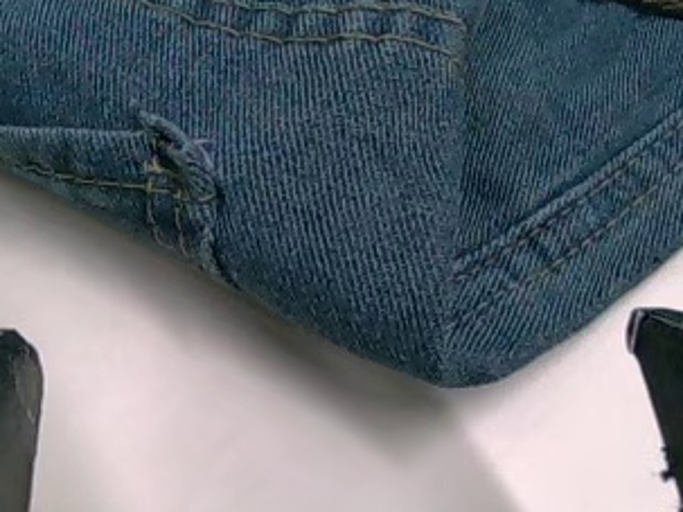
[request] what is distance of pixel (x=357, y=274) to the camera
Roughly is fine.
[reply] 12 cm
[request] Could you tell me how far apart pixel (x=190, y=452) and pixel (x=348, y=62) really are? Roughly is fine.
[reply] 6 cm
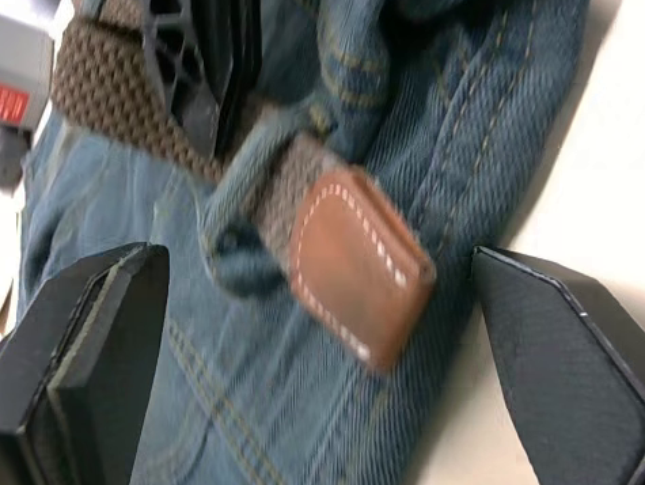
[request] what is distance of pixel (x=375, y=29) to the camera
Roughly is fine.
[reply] 11 cm
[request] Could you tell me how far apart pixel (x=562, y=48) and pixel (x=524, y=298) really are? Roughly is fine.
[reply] 5 cm
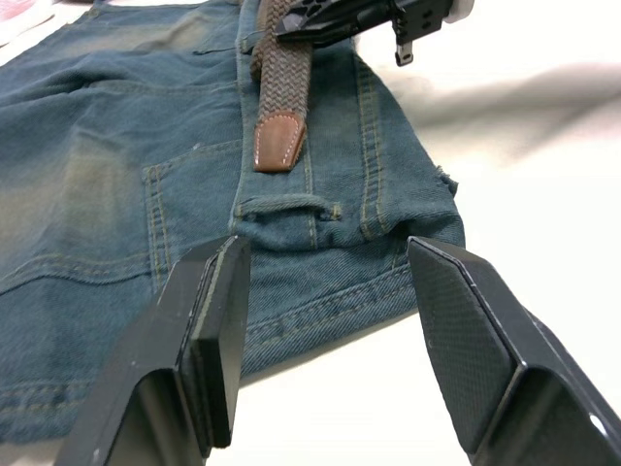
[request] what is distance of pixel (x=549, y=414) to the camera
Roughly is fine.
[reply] 6 cm
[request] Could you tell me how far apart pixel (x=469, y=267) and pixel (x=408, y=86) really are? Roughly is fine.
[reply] 26 cm
